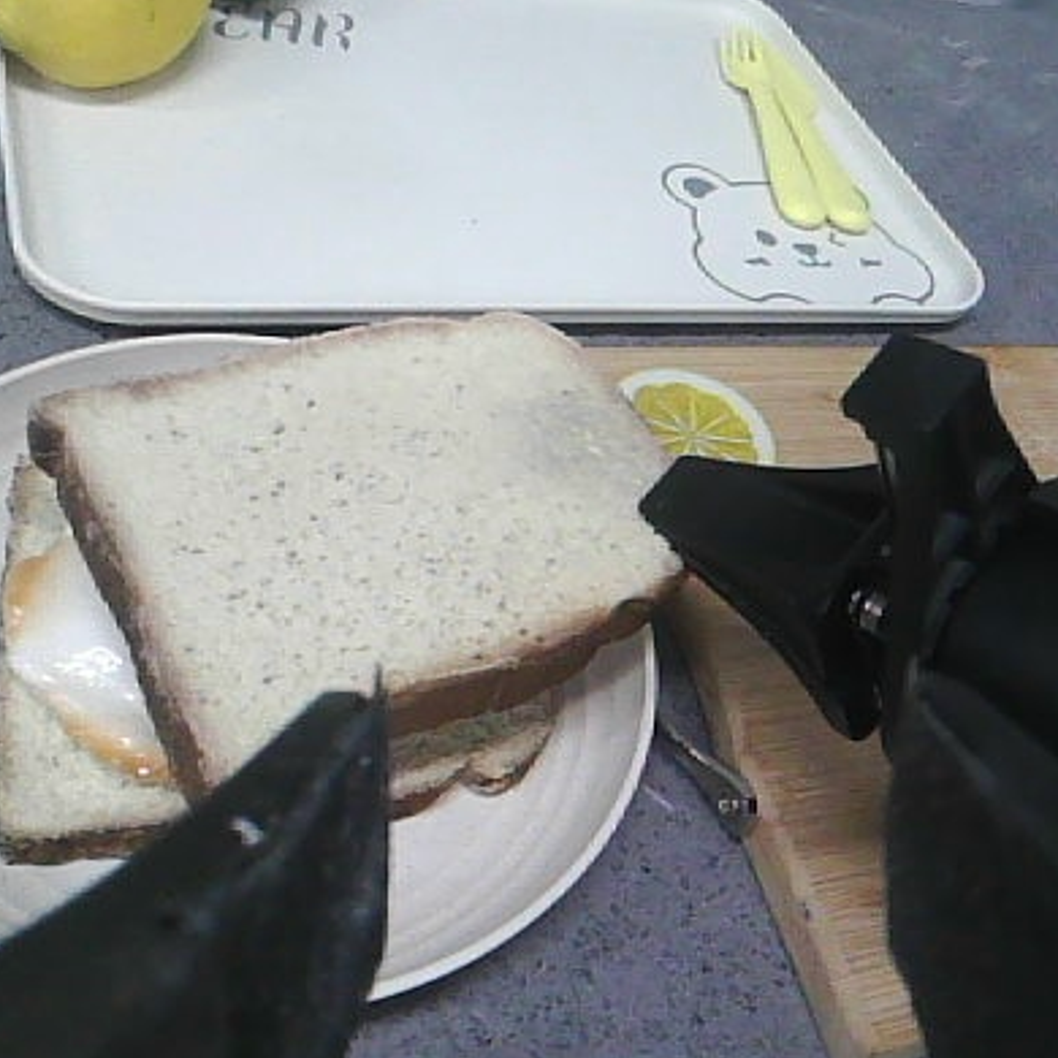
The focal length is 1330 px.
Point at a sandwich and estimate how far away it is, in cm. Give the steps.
Position in the image: (381, 505)
Edge pixels: (0, 623), (653, 531)
Span in the image = √((653 − 0)² + (623 − 531)²) = 659 px
True span ≈ 15.0 cm
Depth = focal length × true span / span in the image = 1330 × 15.0 / 659 = 30.3 cm
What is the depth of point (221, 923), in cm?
7.9
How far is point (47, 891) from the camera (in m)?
0.277
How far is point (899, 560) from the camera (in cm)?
25.5
